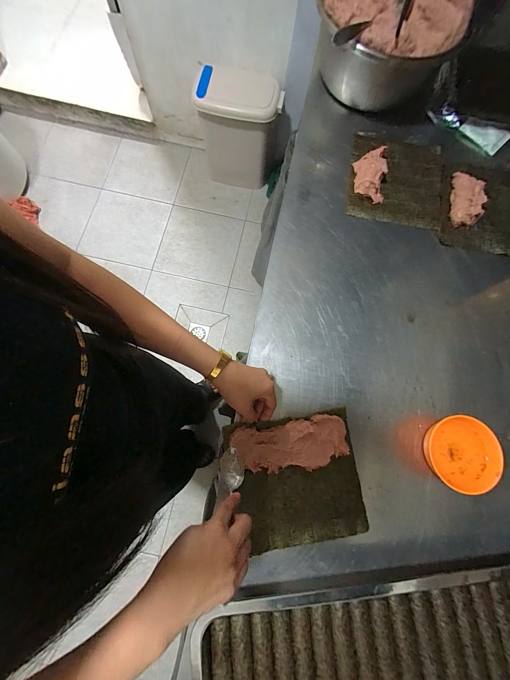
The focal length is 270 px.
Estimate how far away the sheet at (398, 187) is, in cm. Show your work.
Edge pixels: (399, 141), (399, 224)
Actual size ≈ 16.6 cm
Apparent size = 224 - 141 = 83 px
Distance from the camera = focal length * actual size / apparent size = 270 * 16.6 / 83 = 54.0 cm
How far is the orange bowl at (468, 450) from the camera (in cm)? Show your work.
Edge pixels: (423, 454), (503, 454)
Actual size ≈ 12.3 cm
Apparent size = 503 - 423 = 80 px
Distance from the camera = focal length * actual size / apparent size = 270 * 12.3 / 80 = 41.5 cm
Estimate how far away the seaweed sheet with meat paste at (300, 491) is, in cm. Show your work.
Edge pixels: (240, 508), (360, 482)
Actual size ≈ 18.6 cm
Apparent size = sqrt((360 - 240)^2 + (508 - 482)^2) = 123 px
Distance from the camera = focal length * actual size / apparent size = 270 * 18.6 / 123 = 40.8 cm
